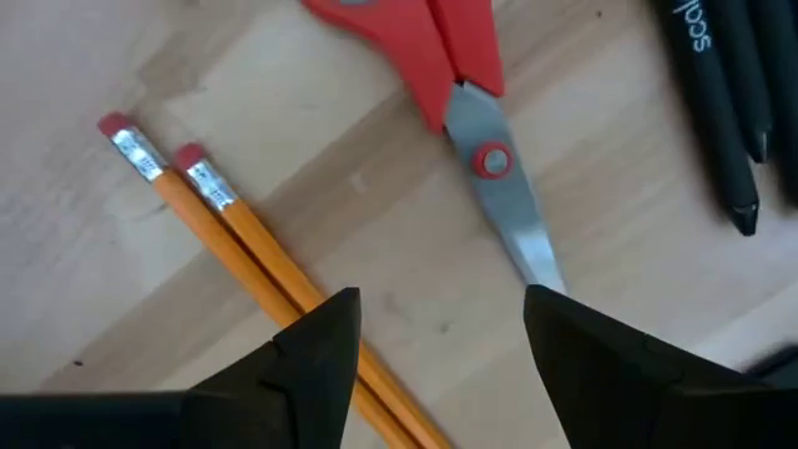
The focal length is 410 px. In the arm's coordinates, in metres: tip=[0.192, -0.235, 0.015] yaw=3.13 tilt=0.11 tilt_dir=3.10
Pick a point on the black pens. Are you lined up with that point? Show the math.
Black pens: at (723, 100)
Spot straight below the gripper: (428, 269)
Error right in the image ≈ 0.082 m
Error up in the image ≈ 0.050 m
Image right, in the arm's axes = (cos(yaw), sin(yaw)) = (cos(3.13), sin(3.13)) = (-1.000, 0.012)
Image up, in the arm's axes = (-sin(yaw), cos(yaw)) = (-0.012, -1.000)
Move = error right · image right + error up · image up = 0.082 · (-1.000, 0.012) + 0.050 · (-0.012, -1.000) = (-0.083, -0.049) m
Goal = tip + move = (0.192, -0.235) + (-0.083, -0.049) = (0.109, -0.284) m
Distance to move = √((-0.083)² + (-0.049)²) = 0.096 m
Lined up (within 0.02 m)? 0.096 ≥ 0.02, so no
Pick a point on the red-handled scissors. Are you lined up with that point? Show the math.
Red-handled scissors: at (464, 94)
Spot straight below the gripper: (428, 269)
Error right in the image ≈ 0.008 m
Error up in the image ≈ 0.052 m
Image right, in the arm's axes = (cos(yaw), sin(yaw)) = (cos(3.13), sin(3.13)) = (-1.000, 0.012)
Image up, in the arm's axes = (-sin(yaw), cos(yaw)) = (-0.012, -1.000)
Move = error right · image right + error up · image up = 0.008 · (-1.000, 0.012) + 0.052 · (-0.012, -1.000) = (-0.009, -0.052) m
Goal = tip + move = (0.192, -0.235) + (-0.009, -0.052) = (0.183, -0.287) m
Distance to move = √((-0.009)² + (-0.052)²) = 0.053 m
Lined up (within 0.02 m)? 0.053 ≥ 0.02, so no
